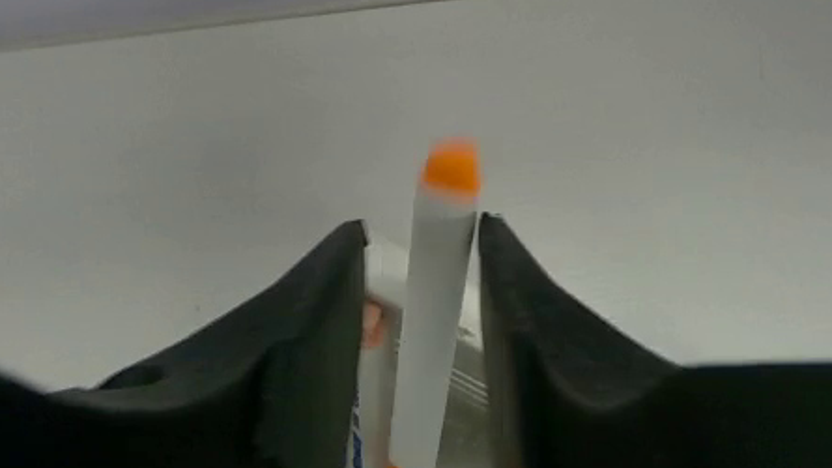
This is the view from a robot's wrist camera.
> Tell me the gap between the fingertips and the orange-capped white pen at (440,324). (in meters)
0.029
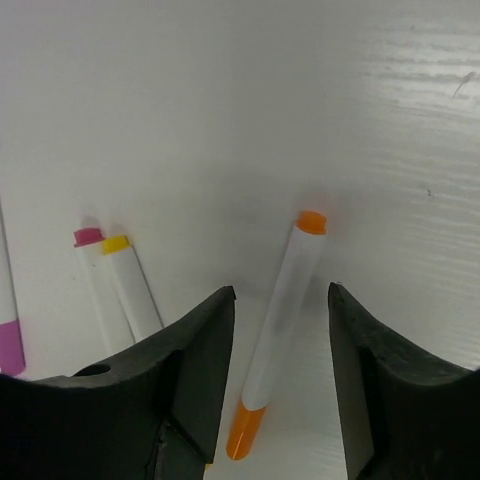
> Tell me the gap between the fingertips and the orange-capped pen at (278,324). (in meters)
0.031
